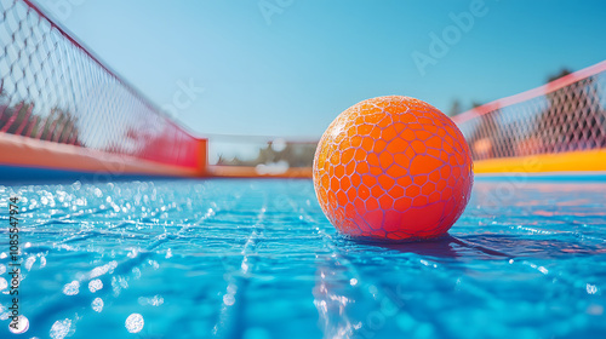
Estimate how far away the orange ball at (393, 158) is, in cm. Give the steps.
Opposite edges: (312, 167), (472, 167)
Actual size ≈ 6.8 cm
Size in the image = 472 - 312 = 160 px
Focal length ≈ 620 px
Depth = focal length · actual size / size in the image = 620 · 6.8 / 160 = 26.4 cm
